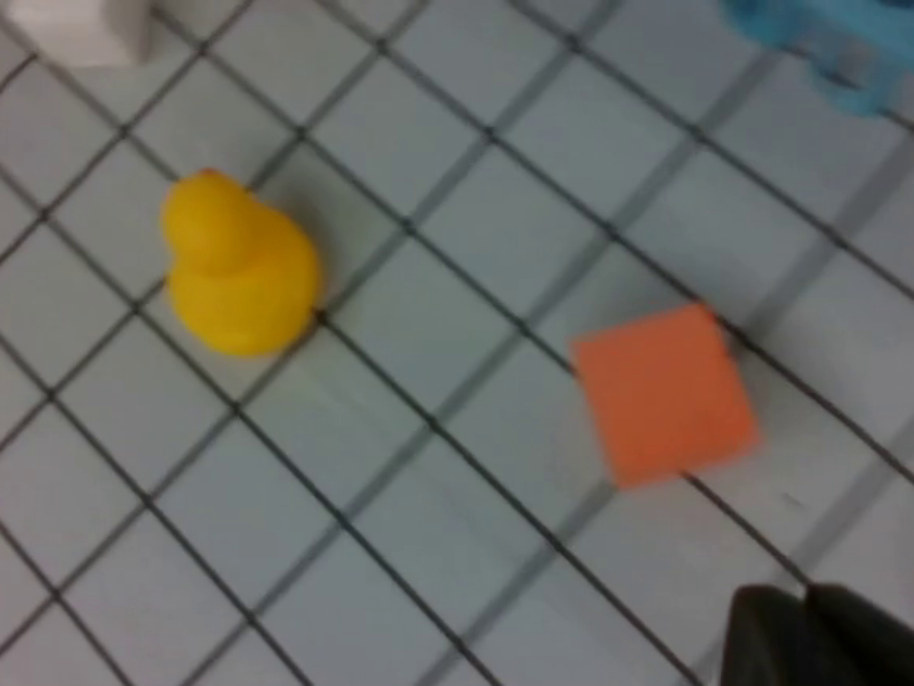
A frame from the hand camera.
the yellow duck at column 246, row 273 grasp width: 2 inches.
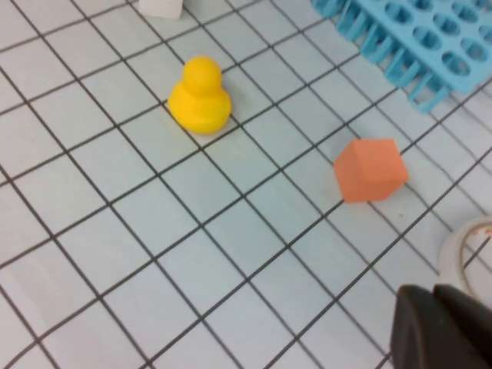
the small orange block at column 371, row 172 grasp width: 2 inches.
